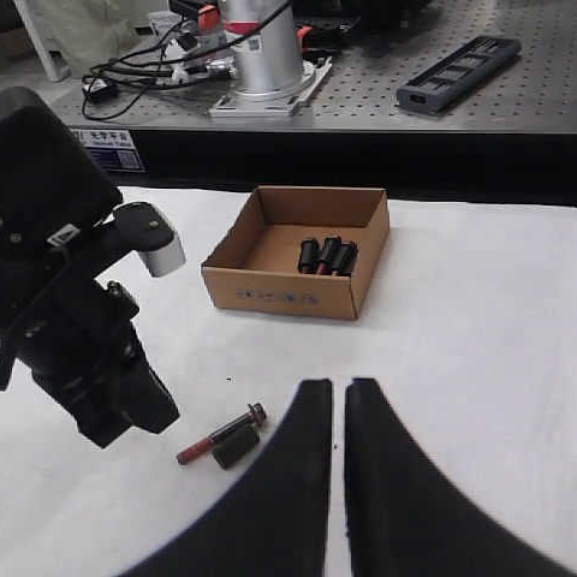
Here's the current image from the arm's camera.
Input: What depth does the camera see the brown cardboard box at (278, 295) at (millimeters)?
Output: 539
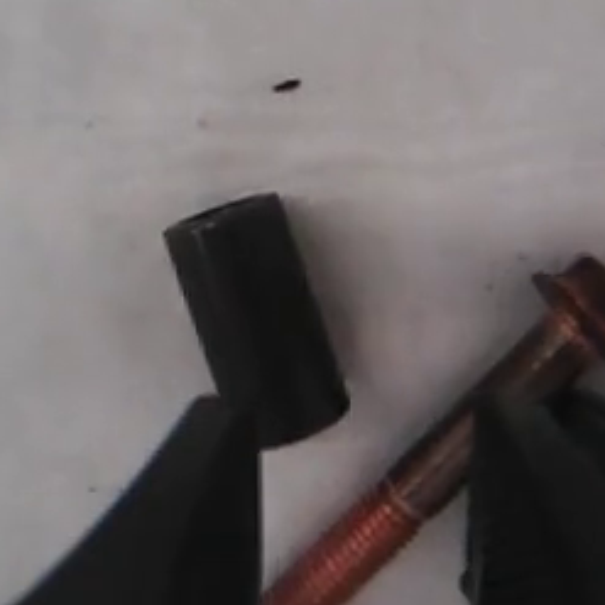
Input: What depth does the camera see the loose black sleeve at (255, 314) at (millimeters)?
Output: 160
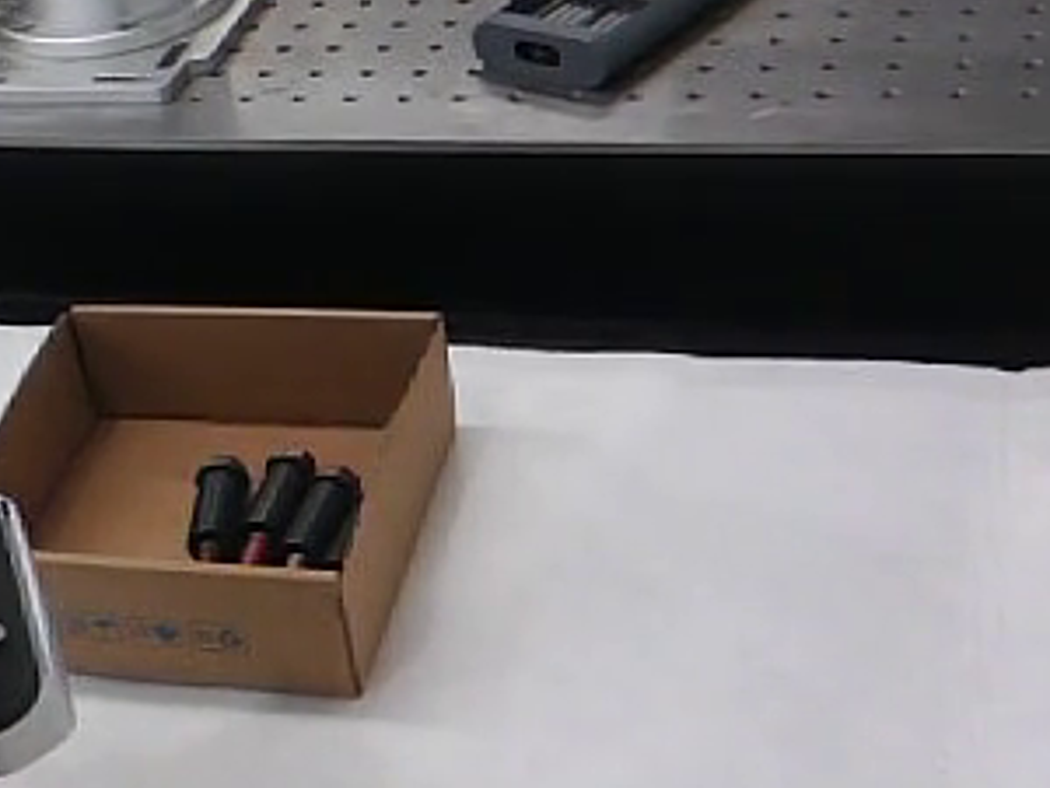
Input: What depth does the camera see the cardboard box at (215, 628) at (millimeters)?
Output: 529
